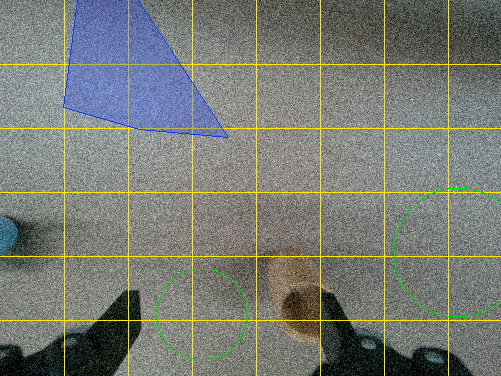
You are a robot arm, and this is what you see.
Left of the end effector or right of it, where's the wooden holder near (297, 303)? Pretty sure it's right.
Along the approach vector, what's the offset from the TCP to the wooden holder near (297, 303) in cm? About 28.2cm along the axis.
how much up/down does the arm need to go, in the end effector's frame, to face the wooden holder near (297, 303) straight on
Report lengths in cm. Just 14.9cm down.
